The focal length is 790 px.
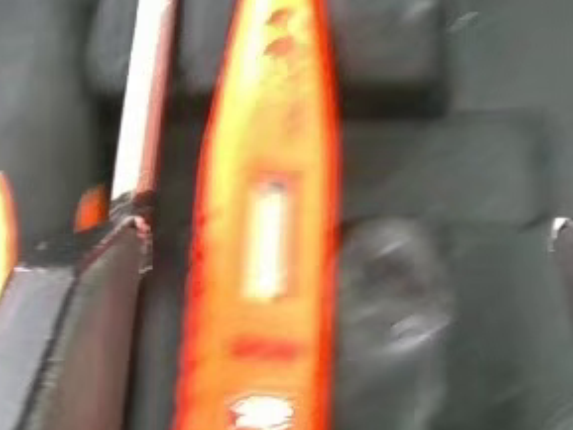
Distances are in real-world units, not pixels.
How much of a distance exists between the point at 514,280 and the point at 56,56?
78 mm

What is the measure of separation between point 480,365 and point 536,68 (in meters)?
0.05

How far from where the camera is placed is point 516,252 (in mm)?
118

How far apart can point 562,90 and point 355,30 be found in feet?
0.11

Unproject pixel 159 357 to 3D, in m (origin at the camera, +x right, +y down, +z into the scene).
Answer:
(-0.018, 0.020, 0.113)

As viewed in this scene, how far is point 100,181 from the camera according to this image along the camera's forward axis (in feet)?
0.39

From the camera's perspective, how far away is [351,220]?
0.12 meters

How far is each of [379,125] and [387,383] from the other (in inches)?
1.65

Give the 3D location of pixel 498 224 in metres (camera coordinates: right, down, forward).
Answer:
(0.032, 0.001, 0.119)

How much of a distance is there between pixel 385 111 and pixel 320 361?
0.04 metres

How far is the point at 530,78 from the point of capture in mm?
124

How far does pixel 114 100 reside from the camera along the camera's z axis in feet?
0.40

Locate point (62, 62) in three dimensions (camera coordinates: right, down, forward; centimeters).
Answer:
(-3.5, -2.4, 12.3)

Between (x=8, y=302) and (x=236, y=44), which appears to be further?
(x=236, y=44)

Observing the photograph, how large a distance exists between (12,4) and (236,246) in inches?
2.26

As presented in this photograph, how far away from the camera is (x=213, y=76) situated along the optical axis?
12.0 centimetres

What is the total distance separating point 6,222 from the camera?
113 mm

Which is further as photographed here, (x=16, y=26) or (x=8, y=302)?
(x=16, y=26)

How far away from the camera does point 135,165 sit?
117 mm

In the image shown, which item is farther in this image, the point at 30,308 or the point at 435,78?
the point at 435,78

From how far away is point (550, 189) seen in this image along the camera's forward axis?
120 millimetres
